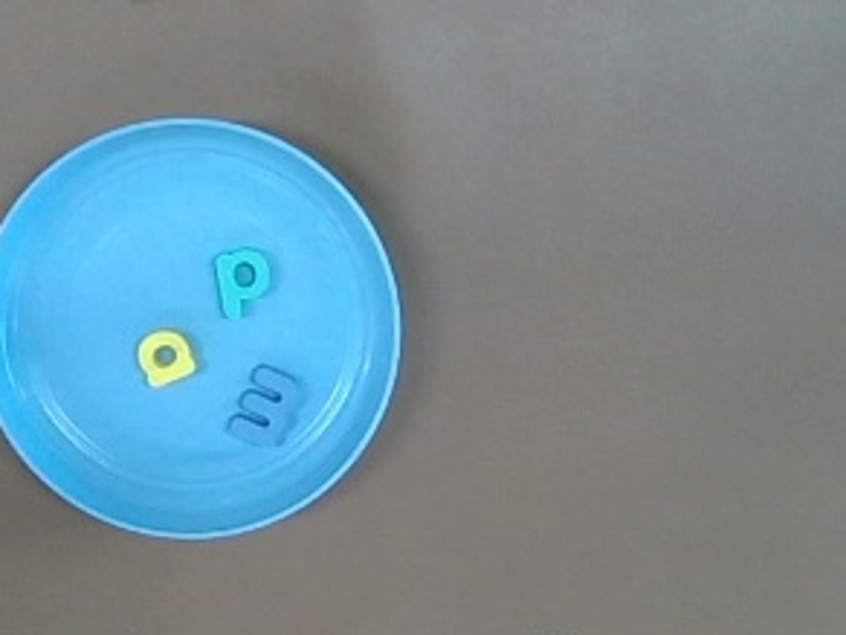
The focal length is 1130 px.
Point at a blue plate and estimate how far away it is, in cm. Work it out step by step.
Position in the image: (186, 288)
Opposite edges: (186, 120), (186, 537)
Apparent span = 537 − 120 = 417 px
Physical span ≈ 19.8 cm
Depth = focal length × physical span / apparent span = 1130 × 19.8 / 417 = 53.7 cm
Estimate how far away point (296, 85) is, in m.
0.531
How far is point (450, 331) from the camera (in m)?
0.544
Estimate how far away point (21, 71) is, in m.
0.532
